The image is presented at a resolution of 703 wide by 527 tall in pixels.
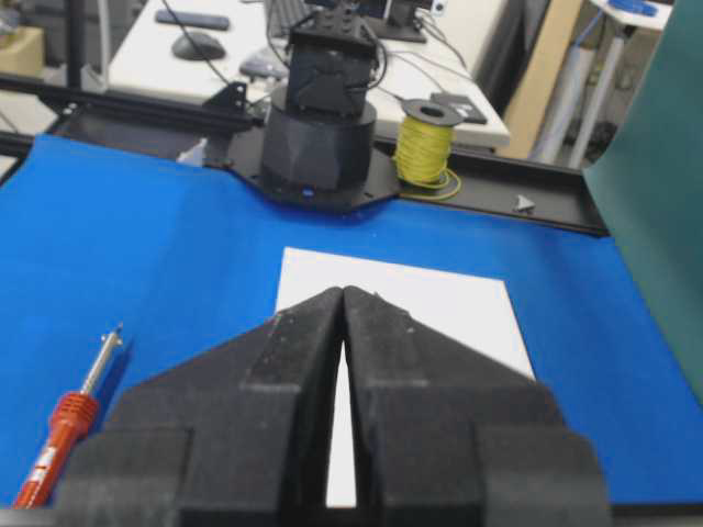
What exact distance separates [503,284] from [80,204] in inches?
17.14

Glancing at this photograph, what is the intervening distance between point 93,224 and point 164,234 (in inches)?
2.61

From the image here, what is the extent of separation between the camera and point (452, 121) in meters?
0.864

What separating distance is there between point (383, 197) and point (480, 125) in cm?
45.0

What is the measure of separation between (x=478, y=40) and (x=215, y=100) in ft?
5.240

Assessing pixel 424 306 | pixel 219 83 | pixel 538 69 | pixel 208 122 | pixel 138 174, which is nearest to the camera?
pixel 424 306

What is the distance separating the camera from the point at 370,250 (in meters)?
0.745

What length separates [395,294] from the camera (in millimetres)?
680

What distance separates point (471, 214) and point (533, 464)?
0.812 meters

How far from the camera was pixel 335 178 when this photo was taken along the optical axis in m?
0.793

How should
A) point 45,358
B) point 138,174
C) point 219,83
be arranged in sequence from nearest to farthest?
1. point 45,358
2. point 138,174
3. point 219,83

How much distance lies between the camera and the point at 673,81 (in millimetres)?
734

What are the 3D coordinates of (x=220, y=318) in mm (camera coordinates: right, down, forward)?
(-106, 38, 599)

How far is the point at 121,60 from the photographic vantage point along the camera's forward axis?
112.1cm

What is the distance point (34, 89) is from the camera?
0.917 m

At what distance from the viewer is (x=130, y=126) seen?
0.902m

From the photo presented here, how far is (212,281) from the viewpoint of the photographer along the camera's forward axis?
0.642 metres

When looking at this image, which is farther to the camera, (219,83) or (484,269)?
(219,83)

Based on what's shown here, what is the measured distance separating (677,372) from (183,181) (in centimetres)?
54.3

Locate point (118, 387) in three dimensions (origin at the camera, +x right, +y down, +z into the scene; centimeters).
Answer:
(-16.3, 8.1, 50.9)

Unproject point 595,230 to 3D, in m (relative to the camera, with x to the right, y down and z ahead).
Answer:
(0.310, -0.054, 0.888)

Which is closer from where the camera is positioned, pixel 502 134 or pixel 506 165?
pixel 506 165
